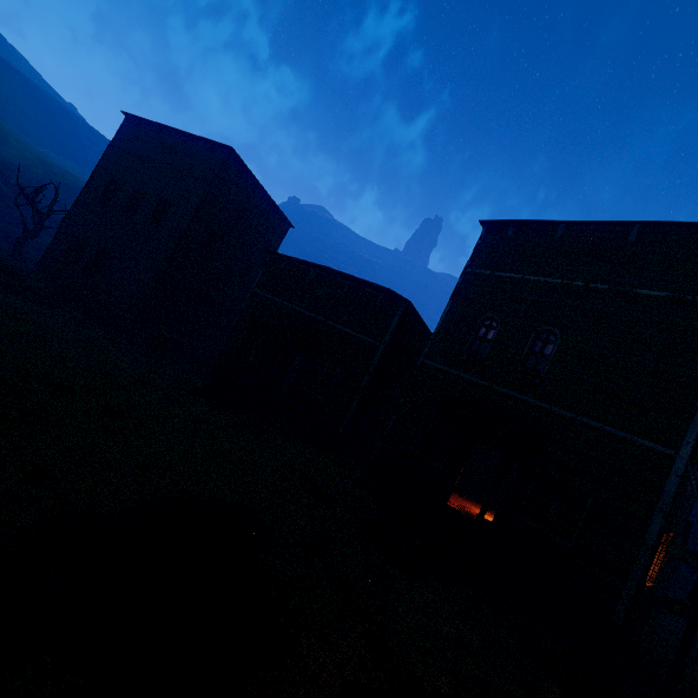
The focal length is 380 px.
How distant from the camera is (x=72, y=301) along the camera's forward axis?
20.5m

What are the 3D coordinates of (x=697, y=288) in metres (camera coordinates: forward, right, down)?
(9.70, 9.08, -1.59)

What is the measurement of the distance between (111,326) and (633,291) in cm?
2217

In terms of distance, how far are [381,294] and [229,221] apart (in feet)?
37.1

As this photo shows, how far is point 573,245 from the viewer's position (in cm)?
1231

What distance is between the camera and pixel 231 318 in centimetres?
2594

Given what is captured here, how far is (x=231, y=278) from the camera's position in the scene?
24.1 meters

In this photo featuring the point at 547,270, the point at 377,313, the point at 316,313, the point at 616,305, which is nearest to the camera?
the point at 616,305

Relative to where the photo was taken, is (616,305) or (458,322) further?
(458,322)

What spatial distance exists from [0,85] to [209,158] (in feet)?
275

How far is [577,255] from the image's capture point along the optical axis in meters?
12.1

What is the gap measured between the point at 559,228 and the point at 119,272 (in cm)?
2058

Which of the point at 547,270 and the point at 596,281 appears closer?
the point at 596,281

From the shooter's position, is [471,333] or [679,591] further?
[679,591]

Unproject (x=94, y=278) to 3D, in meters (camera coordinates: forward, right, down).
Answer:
(20.07, -13.49, -3.75)

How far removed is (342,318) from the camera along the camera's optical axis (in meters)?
16.8

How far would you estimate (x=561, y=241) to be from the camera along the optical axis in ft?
41.4

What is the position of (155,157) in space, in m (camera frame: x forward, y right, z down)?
(20.89, -10.83, -10.72)

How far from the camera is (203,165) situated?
19.9m

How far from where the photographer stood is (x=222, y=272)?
76.0 ft

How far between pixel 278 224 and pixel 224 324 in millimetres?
7860

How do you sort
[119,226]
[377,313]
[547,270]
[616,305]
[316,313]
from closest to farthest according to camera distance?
[616,305] → [547,270] → [377,313] → [316,313] → [119,226]

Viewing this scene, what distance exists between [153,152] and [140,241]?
5.39m
